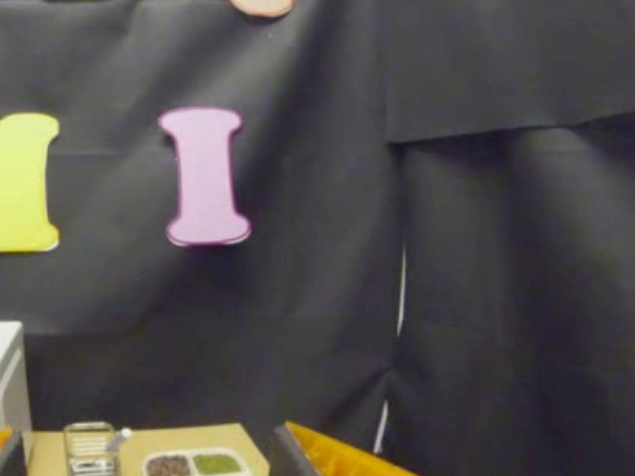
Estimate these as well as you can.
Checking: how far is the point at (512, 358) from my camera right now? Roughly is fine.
32 inches
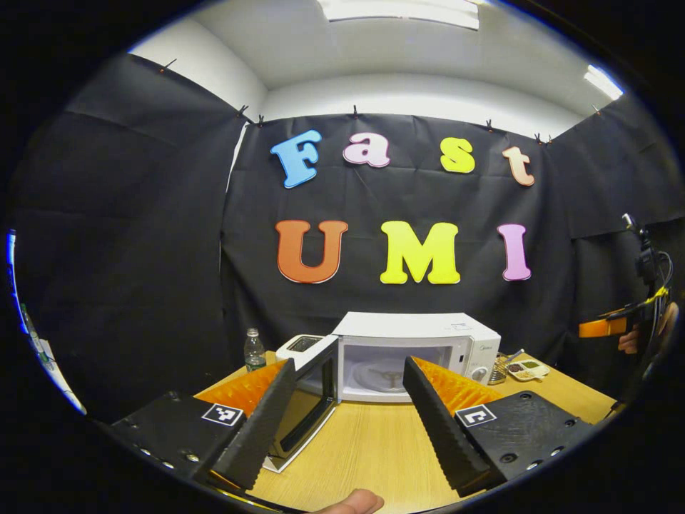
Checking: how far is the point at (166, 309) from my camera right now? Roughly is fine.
25 inches
